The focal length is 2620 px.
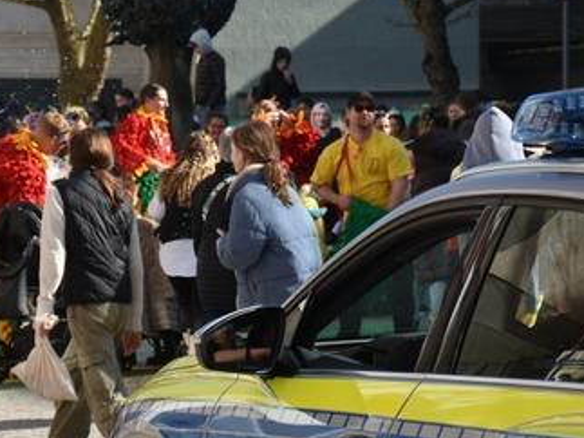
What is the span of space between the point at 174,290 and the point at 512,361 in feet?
41.2

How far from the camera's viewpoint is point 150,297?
59.0 feet

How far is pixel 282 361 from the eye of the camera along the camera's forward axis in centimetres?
663

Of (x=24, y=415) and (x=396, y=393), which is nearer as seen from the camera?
(x=396, y=393)

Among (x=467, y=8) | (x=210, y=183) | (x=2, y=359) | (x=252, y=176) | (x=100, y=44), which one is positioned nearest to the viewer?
(x=252, y=176)

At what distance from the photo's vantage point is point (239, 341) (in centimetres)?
687

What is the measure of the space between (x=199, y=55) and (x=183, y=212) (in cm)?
231

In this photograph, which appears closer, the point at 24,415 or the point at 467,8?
the point at 24,415

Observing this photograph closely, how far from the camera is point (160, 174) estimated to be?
18.5 m

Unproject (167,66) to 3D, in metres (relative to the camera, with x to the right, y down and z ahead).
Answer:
(-0.91, -1.11, 19.14)

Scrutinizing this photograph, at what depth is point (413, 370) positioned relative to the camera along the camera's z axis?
6063 millimetres

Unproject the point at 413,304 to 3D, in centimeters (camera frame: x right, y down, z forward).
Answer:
(32, 23, 691)

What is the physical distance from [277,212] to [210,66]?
22.7 feet

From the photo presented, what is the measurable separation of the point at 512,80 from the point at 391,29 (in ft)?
24.0

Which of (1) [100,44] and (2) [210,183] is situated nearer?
(2) [210,183]

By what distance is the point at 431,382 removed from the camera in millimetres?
5859

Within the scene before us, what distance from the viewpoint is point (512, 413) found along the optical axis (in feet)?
17.8

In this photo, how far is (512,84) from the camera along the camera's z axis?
185 ft

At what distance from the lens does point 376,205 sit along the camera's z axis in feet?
59.7

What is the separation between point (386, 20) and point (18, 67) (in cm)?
718

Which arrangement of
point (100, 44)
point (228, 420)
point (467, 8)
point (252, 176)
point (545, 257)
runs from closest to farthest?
point (545, 257)
point (228, 420)
point (252, 176)
point (100, 44)
point (467, 8)

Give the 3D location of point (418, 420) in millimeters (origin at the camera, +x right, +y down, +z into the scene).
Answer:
(279, 445, 5764)

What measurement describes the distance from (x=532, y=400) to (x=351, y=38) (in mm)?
43812
